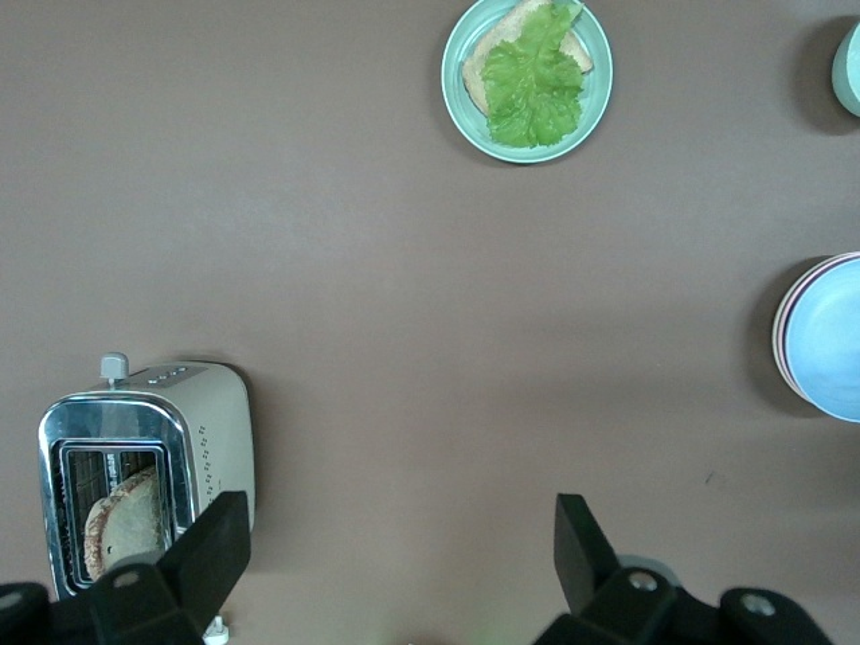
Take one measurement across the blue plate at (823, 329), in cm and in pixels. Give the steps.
True size ~ 16.8 cm
Edge pixels: (822, 274), (822, 409)
Size in pixels = 409 - 274 = 135 px
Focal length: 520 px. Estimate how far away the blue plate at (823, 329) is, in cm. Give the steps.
Distance from the camera = focal length * true size / size in pixels = 520 * 16.8 / 135 = 64.7 cm
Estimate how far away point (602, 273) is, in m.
0.66
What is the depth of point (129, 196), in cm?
65.0
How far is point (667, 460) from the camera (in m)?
0.69
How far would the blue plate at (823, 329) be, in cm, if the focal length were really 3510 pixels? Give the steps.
Distance from the camera = focal length * true size / size in pixels = 3510 * 16.8 / 135 = 436.8 cm
